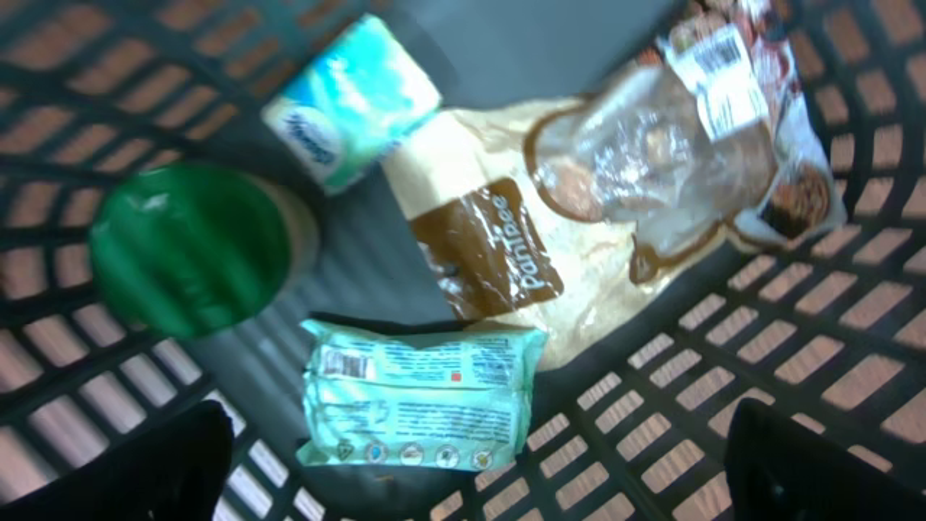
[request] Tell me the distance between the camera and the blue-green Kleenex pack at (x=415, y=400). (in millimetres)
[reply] roughly 249 millimetres
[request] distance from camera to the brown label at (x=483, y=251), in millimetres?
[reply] roughly 254 millimetres
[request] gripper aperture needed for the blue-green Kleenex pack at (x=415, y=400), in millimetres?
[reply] roughly 69 millimetres
